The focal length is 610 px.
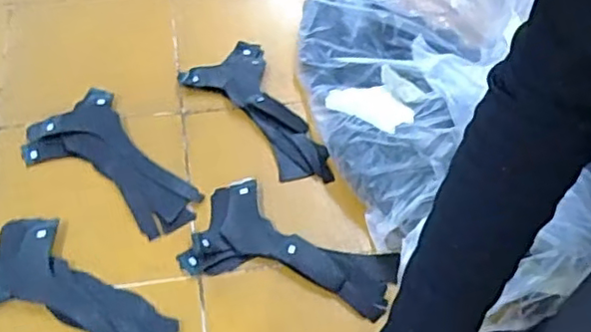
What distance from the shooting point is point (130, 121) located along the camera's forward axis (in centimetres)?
67.1

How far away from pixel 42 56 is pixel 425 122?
443 millimetres

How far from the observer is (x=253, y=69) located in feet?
2.371

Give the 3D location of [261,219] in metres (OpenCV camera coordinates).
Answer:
(-0.034, 0.053, 0.609)

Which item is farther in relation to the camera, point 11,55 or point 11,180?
point 11,55

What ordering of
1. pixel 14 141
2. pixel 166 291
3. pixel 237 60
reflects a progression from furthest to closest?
pixel 237 60 → pixel 14 141 → pixel 166 291

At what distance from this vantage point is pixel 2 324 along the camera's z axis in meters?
0.534

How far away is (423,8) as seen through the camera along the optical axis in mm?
681

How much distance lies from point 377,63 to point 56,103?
35.4 centimetres

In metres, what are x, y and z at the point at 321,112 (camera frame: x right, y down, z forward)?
(0.029, -0.058, 0.660)

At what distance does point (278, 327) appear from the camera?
564mm

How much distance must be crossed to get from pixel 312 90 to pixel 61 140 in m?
0.277

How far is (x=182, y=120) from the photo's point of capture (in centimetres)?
68.0

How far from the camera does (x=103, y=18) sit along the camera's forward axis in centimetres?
75.5

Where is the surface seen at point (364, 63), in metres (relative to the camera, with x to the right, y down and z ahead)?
(0.077, -0.115, 0.680)

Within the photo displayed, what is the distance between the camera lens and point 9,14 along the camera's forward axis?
0.744 meters

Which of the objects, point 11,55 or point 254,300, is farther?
point 11,55

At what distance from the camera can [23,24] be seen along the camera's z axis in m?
0.736

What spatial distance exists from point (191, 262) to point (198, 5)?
36.1 centimetres

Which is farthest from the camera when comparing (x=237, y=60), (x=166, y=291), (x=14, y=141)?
(x=237, y=60)

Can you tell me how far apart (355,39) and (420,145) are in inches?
7.64

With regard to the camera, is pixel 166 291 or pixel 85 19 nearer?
pixel 166 291

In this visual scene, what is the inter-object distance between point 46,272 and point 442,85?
412mm
